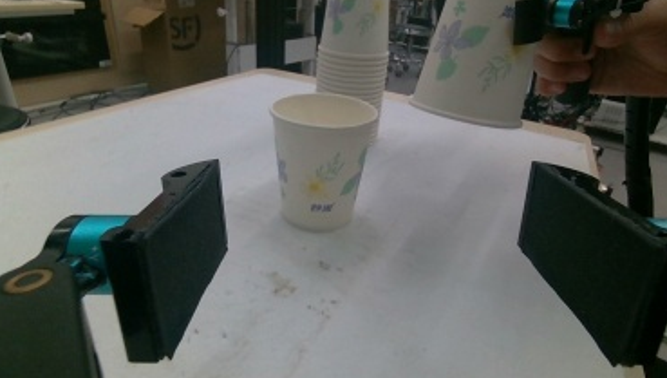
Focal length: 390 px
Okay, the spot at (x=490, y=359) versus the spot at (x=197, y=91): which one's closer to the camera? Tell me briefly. The closer one is the spot at (x=490, y=359).
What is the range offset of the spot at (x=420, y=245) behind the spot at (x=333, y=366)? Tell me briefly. Approximately 0.087 meters.
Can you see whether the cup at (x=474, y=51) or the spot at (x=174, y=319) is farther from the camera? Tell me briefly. Farther: the cup at (x=474, y=51)
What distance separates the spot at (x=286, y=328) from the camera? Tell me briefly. Roughly 0.201 meters from the viewpoint.
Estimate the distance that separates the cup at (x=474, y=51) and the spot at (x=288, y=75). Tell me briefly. approx 0.511 meters
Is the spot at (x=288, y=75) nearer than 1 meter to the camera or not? Yes.
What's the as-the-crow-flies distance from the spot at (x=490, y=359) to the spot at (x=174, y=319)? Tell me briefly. The distance is about 0.169 meters.
